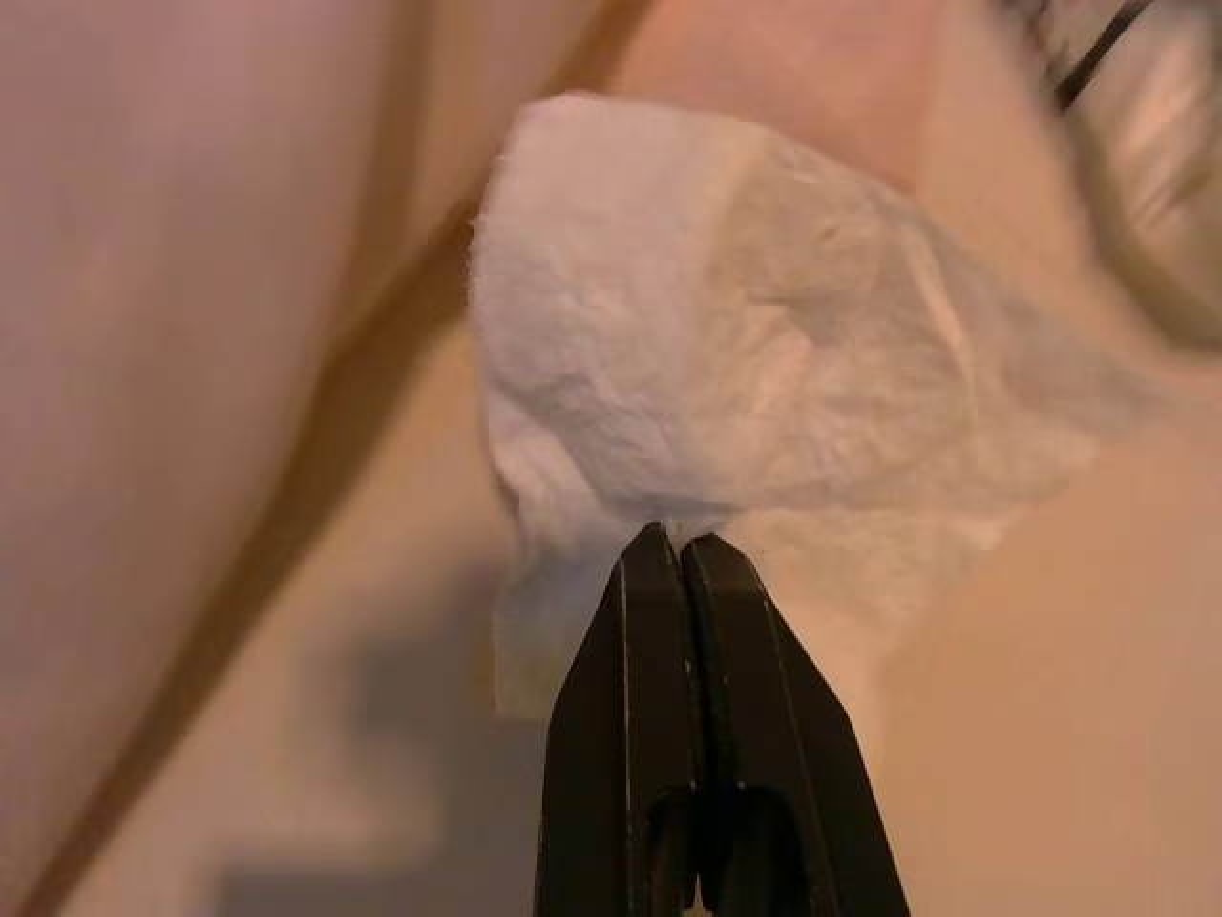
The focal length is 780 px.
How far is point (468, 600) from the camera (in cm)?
11.4
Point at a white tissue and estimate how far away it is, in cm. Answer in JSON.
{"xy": [736, 342], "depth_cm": 10.4}
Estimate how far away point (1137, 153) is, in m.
0.168
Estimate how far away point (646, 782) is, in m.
0.064
